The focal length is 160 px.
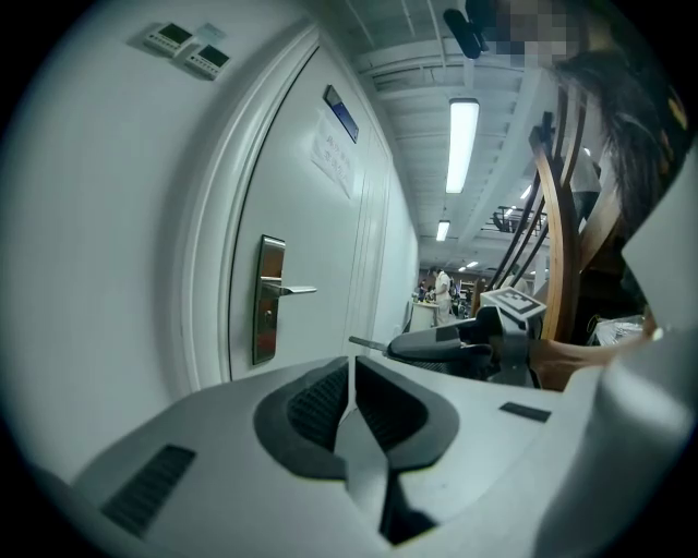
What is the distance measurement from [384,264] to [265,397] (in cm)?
135.4

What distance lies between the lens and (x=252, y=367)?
1.188ft

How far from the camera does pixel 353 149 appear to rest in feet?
2.196

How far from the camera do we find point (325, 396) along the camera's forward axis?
7.8 cm

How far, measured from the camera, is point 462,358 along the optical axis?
0.136 metres

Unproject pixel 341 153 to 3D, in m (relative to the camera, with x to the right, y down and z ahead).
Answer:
(-0.037, -0.524, 0.592)

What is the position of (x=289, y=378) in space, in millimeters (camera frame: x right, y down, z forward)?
(-32, 52, 75)

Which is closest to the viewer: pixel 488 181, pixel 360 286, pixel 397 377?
pixel 397 377

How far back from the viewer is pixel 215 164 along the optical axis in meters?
0.213

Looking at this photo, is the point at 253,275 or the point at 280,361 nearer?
the point at 253,275

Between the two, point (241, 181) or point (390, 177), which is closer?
point (241, 181)

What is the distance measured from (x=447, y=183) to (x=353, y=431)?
2455mm

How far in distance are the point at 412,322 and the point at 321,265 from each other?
2.769 m

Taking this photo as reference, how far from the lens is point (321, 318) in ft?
2.036

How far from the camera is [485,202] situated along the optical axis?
5.876 feet

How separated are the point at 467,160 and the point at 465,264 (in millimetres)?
3389

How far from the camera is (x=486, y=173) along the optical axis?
1.495 metres

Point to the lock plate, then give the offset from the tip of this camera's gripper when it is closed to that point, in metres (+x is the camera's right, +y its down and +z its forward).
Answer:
[268,301], offset (-0.214, 0.006, 0.278)
